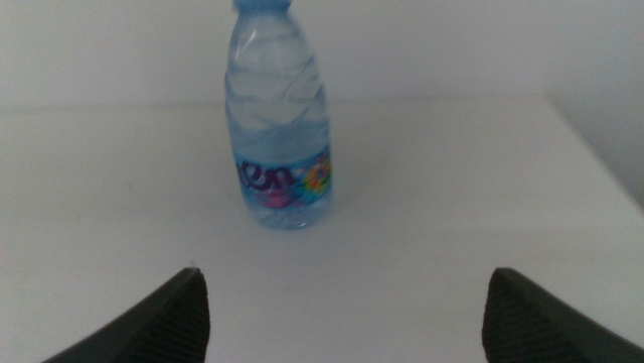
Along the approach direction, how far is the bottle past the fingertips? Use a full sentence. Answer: In the gripper's forward direction, the gap from the tips to the bottle measures 15.5 centimetres.
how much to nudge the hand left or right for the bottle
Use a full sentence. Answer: Measured left/right from the fingertips, the bottle sits 3.3 centimetres to the left.
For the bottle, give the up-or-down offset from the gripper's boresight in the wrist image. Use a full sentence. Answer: The vertical component of the bottle's offset from the gripper axis, in the wrist image, is 2.4 centimetres up.
